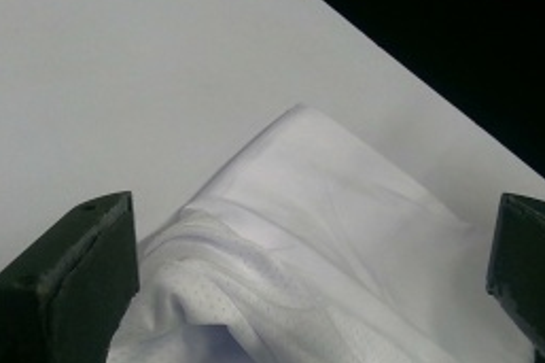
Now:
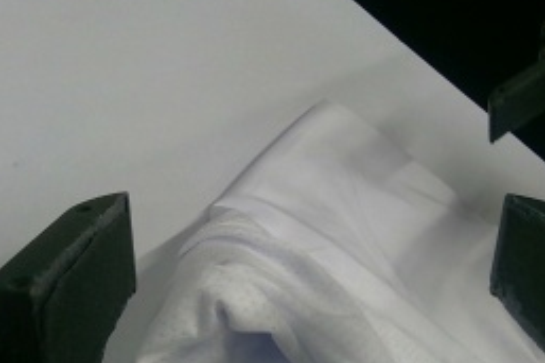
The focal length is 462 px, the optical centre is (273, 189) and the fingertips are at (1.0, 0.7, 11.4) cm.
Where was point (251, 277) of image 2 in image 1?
[207, 272]
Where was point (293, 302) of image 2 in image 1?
[250, 296]
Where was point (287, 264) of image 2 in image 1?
[248, 260]
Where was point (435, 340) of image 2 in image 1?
[402, 334]
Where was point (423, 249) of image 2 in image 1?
[395, 247]
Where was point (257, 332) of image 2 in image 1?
[213, 324]
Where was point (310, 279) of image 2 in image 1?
[271, 274]
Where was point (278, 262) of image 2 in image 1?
[240, 259]
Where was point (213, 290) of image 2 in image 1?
[168, 284]
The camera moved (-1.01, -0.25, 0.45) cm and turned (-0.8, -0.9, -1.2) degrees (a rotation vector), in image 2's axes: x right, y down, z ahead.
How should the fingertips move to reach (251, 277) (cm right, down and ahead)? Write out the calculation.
In image 1: (207, 272)
Lens distortion: small
Without the rotation = (207, 272) rotated by (0.8, 0.9, 1.2) degrees = (213, 264)
Disparity in x = 213 - 251 = -38 px
Pixels from centre = 213 - 273 = -60 px
Depth = (focal length × move right - pixels from centre × move ahead) / disparity = (462 × (-1.01) - (-60) × 0.45) / (-38) = (-466.62 - (-27)) / (-38) = -439.62 / (-38) = 11.6 cm
Right of the camera = (x - centre x) × depth / focal length = (251 - 273) × 11.6 / 462 = -0.6 cm
Down from the camera = (y - centre y) × depth / focal length = (277 - 189) × 11.6 / 462 = 2.2 cm
From the fingertips = (right, down, depth) - fingertips = (-0.6, 2.2, 11.6) - (1.0, 0.7, 11.4) = (-1.6, 1.5, 0.2) cm
Would the fingertips close on that exact spot? maybe
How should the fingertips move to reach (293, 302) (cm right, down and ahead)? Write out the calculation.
In image 1: (250, 296)
Lens distortion: small
Without the rotation = (250, 296) rotated by (0.8, 0.9, 1.2) degrees = (255, 289)
Disparity in x = 255 - 293 = -38 px
Pixels from centre = 255 - 273 = -18 px
Depth = (focal length × move right - pixels from centre × move ahead) / disparity = (462 × (-1.01) - (-18) × 0.45) / (-38) = (-466.62 - (-8.1)) / (-38) = -458.52 / (-38) = 12.1 cm
Right of the camera = (x - centre x) × depth / focal length = (293 - 273) × 12.1 / 462 = 0.5 cm
Down from the camera = (y - centre y) × depth / focal length = (302 - 189) × 12.1 / 462 = 3.0 cm
From the fingertips = (right, down, depth) - fingertips = (0.5, 3.0, 12.1) - (1.0, 0.7, 11.4) = (-0.5, 2.3, 0.7) cm
Would the fingertips close on that exact spot? no
